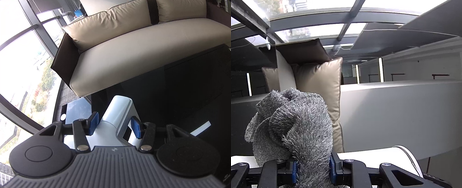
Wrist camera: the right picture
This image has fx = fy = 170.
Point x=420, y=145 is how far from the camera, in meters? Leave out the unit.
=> 2.397
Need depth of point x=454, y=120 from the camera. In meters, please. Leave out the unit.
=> 2.469
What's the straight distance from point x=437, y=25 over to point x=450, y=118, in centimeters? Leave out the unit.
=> 151.9
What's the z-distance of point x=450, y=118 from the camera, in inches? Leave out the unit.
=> 95.9
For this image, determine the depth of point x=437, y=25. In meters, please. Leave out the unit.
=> 2.379
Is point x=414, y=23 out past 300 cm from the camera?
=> no
